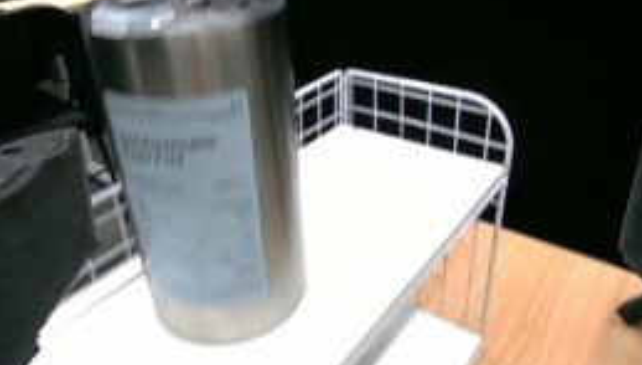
For this image, is the point at (231, 328) less than 7 inches away from the camera? -> No
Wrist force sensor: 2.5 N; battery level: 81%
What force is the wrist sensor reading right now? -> The wrist force sensor reads 2.5 N.
So how far away from us is the tumbler located at (209, 160) in this picture? -> About 8.8 inches
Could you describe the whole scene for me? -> A shiny metal canister with a pale printed label stands on the white top shelf of a small rack with wire grid sides. The rack is on a light wood surface, and the background is mostly black. The image is a bit blurry, with dark objects at the left and right edges.
From this vantage point, how far off is the point at (467, 214)? -> About 14.3 inches
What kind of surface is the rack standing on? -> It appears to be standing on a light brown wooden surface, like a table or desk.
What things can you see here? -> I can see a metallic cylindrical container with a label, a white shelf with wire sides, a wooden surface and some dark objects around the edges.
